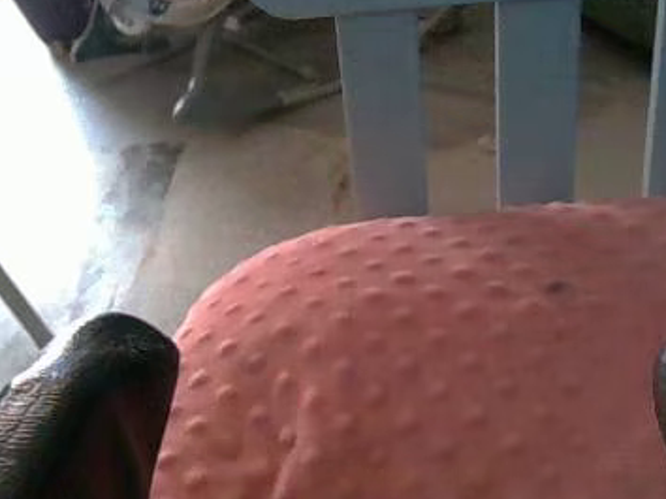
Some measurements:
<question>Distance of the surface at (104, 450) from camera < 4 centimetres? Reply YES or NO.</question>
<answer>NO</answer>
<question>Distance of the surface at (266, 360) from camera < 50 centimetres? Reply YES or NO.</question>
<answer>YES</answer>
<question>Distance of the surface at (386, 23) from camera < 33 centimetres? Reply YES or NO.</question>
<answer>NO</answer>
